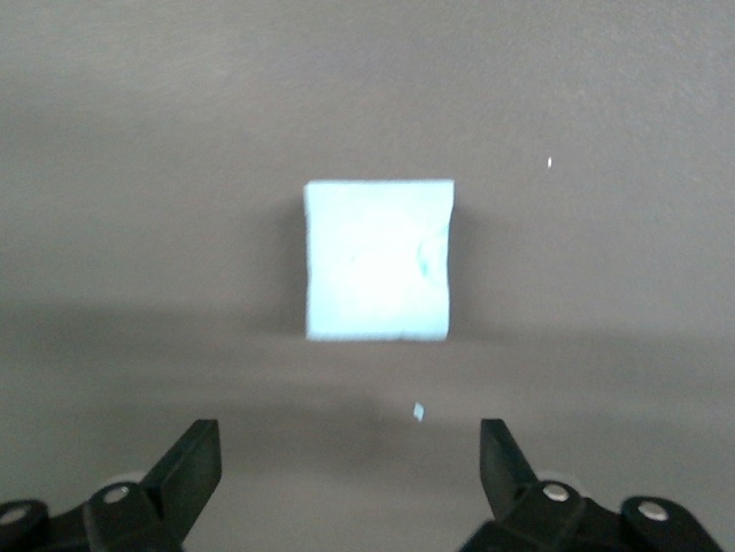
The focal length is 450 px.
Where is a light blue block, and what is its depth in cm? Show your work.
Position in the image: (376, 232)
Opposite edges: (378, 181), (378, 338)
Size in pixels = 338 - 181 = 157 px
True size ≈ 6.4 cm
Distance from the camera = focal length × true size / size in pixels = 450 × 6.4 / 157 = 18.3 cm
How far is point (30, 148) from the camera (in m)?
0.232
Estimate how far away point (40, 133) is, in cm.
23.0
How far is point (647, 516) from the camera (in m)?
0.093
